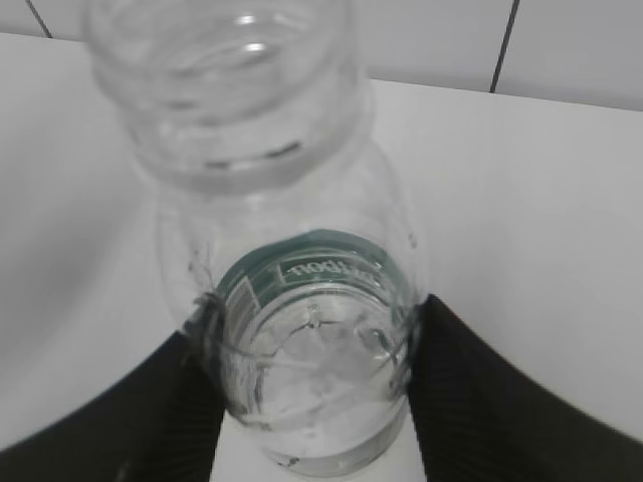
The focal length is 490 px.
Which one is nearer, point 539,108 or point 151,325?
point 151,325

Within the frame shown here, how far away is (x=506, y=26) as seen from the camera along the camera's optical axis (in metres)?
0.33

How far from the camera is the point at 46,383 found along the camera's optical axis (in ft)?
0.98

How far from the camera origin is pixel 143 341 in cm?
30.7

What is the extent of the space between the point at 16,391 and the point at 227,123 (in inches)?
8.62

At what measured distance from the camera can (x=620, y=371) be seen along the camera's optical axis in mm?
271

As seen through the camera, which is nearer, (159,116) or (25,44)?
(159,116)

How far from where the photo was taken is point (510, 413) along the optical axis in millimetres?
72

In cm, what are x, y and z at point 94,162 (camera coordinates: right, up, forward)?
(-18.1, 4.8, 39.2)

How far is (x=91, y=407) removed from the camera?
0.07 metres

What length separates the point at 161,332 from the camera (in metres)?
0.31

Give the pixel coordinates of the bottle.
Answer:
(301, 301)

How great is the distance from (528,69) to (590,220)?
11.7cm

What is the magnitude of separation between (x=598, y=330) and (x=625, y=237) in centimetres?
6.9

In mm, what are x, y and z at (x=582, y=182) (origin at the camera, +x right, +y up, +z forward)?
(176, 28, 339)

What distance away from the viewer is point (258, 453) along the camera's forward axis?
0.27 m

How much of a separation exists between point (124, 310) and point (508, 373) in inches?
11.30

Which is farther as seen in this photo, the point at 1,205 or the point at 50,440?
the point at 1,205
